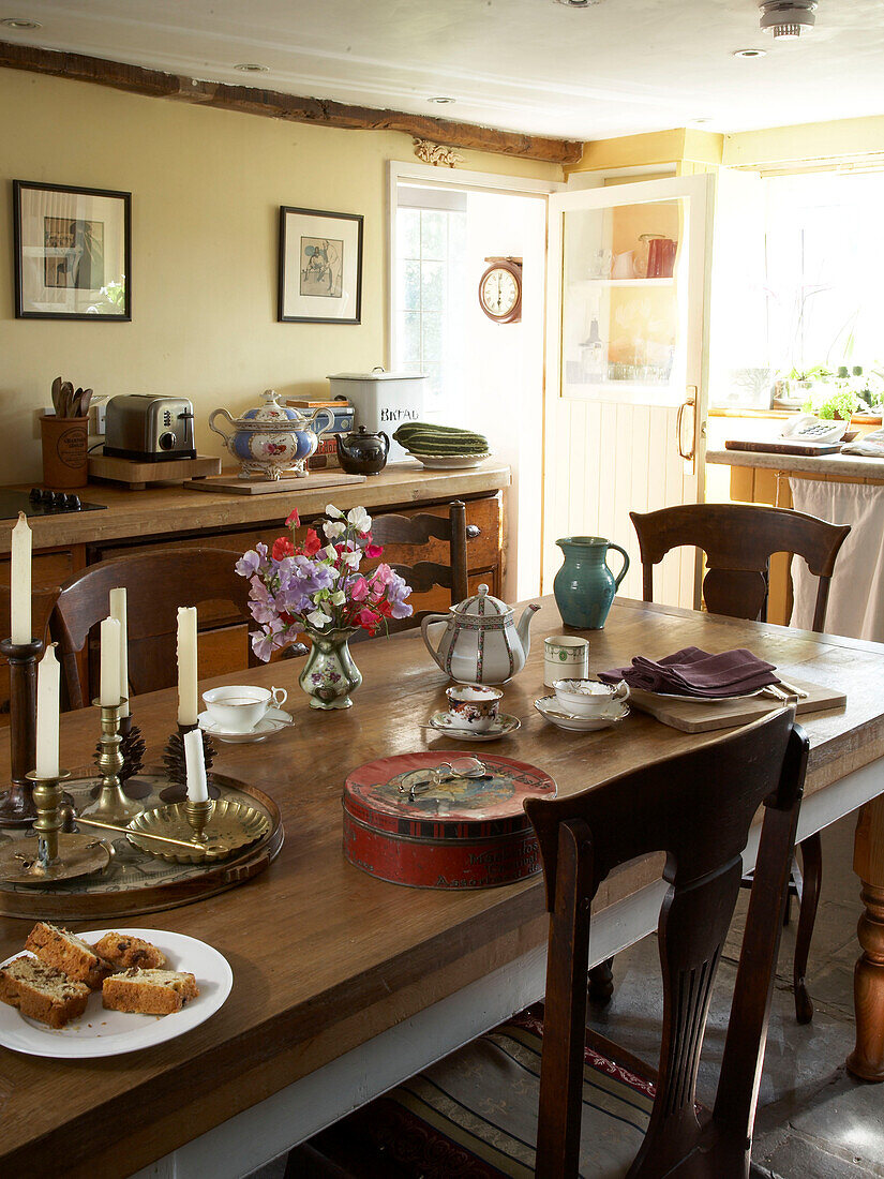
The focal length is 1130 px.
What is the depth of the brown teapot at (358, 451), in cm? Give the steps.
Endpoints: (336, 447), (389, 447)
Real span ~ 17.8 cm
Span in pixels = 389 - 336 = 53 px
Depth = focal length * real span / span in pixels = 1130 * 17.8 / 53 = 379.5 cm
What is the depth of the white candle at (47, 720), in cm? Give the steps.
Endpoints: (48, 646), (47, 778)
Real span ~ 12.2 cm
Span in pixels = sqrt((48 - 47)**2 + (778 - 646)**2) = 132 px
Depth = focal length * real span / span in pixels = 1130 * 12.2 / 132 = 104.4 cm
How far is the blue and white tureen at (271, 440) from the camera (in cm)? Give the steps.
Endpoints: (208, 423), (334, 423)
Real span ~ 38.5 cm
Span in pixels = 334 - 208 = 126 px
Depth = focal length * real span / span in pixels = 1130 * 38.5 / 126 = 345.3 cm
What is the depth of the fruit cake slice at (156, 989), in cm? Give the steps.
Endpoints: (102, 990), (198, 993)
Real span ~ 7.9 cm
Span in pixels = sqrt((198 - 102)**2 + (993 - 990)**2) = 96 px
Depth = focal length * real span / span in pixels = 1130 * 7.9 / 96 = 93.0 cm
